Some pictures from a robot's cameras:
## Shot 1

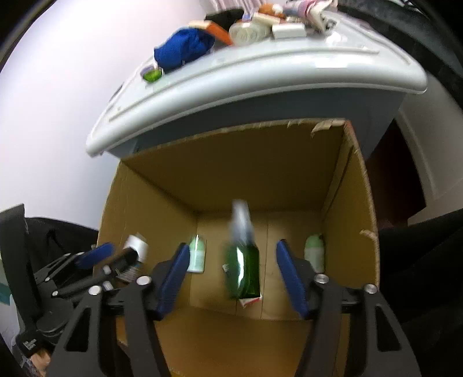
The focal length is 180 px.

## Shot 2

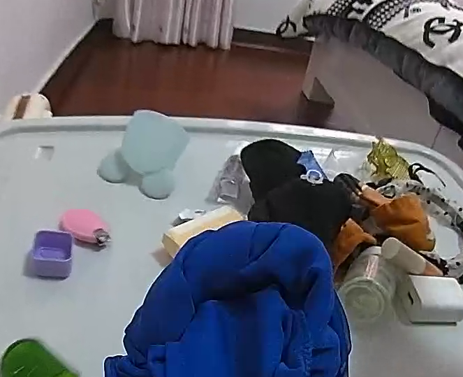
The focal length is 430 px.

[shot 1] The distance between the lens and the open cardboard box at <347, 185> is 18.0 centimetres.
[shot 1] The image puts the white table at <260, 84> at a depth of 15.0 centimetres.
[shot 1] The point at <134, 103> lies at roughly 23.6 centimetres from the camera.
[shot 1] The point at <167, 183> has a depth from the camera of 34.5 centimetres.
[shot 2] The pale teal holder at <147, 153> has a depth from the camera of 40.8 centimetres.
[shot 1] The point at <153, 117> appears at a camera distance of 19.3 centimetres.
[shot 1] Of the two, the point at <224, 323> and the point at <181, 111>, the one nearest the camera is the point at <181, 111>.
